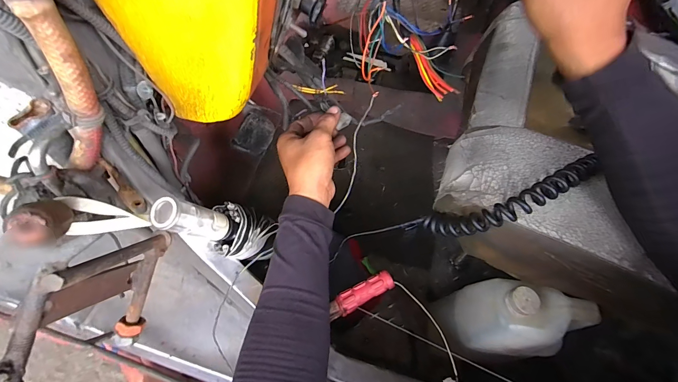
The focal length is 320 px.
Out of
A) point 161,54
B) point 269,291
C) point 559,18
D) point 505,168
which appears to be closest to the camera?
point 559,18

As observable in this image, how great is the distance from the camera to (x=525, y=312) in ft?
1.18

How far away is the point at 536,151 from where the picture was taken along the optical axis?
1.196 feet

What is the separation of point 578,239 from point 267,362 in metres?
0.33

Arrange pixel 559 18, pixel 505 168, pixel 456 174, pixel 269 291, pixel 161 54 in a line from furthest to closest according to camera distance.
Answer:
pixel 456 174
pixel 505 168
pixel 269 291
pixel 161 54
pixel 559 18

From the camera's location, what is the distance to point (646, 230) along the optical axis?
275 mm

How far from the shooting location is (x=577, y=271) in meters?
0.34

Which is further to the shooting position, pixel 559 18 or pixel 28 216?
pixel 559 18

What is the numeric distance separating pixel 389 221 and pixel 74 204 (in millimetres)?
585

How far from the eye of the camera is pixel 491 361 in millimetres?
551

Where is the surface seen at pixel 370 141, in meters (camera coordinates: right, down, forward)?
(0.078, -0.123, 0.797)

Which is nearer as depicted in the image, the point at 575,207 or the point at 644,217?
the point at 644,217

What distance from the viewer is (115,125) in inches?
10.92

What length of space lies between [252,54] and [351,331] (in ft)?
1.65

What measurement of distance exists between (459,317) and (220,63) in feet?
1.42

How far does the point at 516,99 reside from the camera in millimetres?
420

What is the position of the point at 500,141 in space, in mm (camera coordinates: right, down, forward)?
(194, -60, 384)

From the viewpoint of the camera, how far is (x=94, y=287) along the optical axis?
347 mm

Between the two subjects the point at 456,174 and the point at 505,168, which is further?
the point at 456,174

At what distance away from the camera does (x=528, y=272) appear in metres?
0.37

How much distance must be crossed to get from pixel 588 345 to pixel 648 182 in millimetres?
448

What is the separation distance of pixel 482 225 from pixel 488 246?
35 mm

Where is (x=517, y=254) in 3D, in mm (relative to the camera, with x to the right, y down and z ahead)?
(197, 70, 352)
